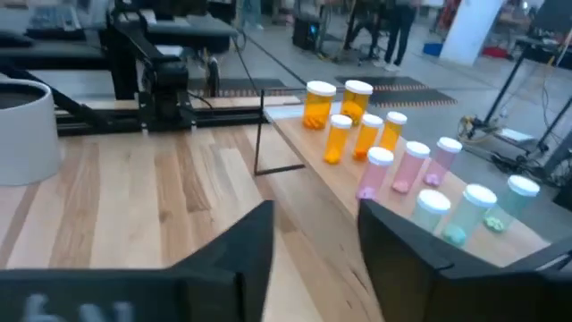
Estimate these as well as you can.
quick check: the small orange bottle located at [372, 122] left or right of the tool tip
Format: JSON

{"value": "right"}

In this image, how far are the gripper's fingertips from the white cap located at [523, 186]? (Unit: inches) Format: JSON

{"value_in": 12.2}

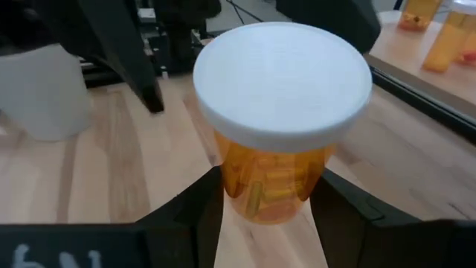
quick check: the small orange bottle located at [458, 27] left or right of the tool tip
Format: JSON

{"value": "right"}

In this image, how far are the gripper's fingertips from the white cap located at [283, 77]? (Unit: inches) Format: JSON

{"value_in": 2.3}

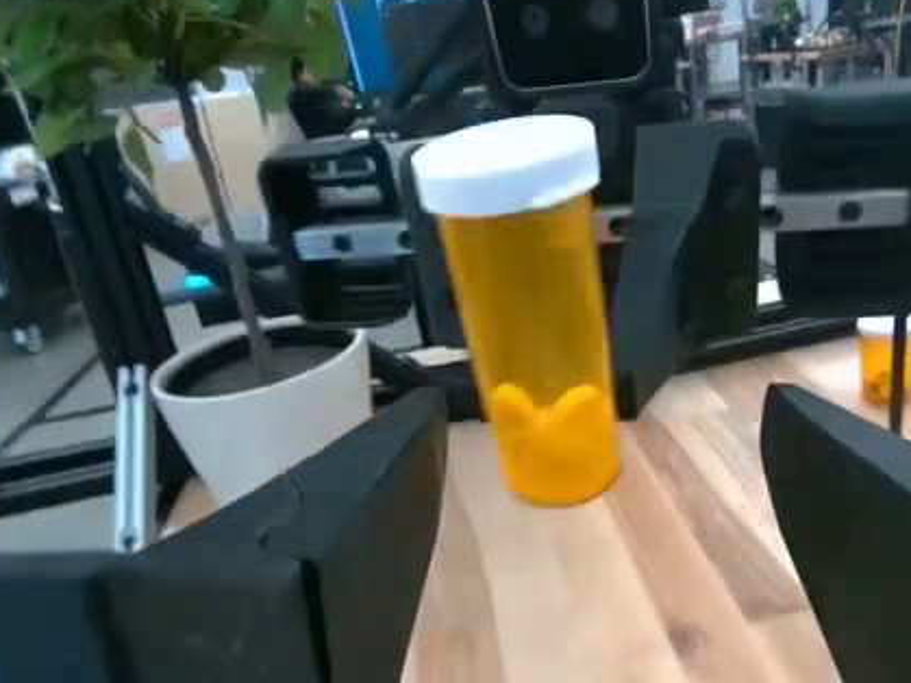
quick check: the small orange medicine bottle left or right of the tool tip
Format: JSON

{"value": "left"}

In this image, how far are the gripper's fingertips from the white pot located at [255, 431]? (Unit: inches) Format: JSON

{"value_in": 14.3}

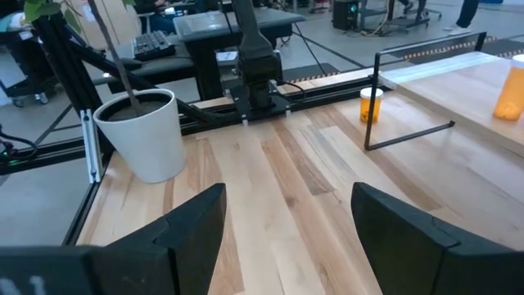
quick check: the small orange bottle located at [510, 105] left or right of the tool tip
Format: JSON

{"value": "right"}

In this image, how far are the gripper's fingertips from the white pot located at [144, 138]? (Unit: inches) Format: JSON

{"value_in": 15.3}

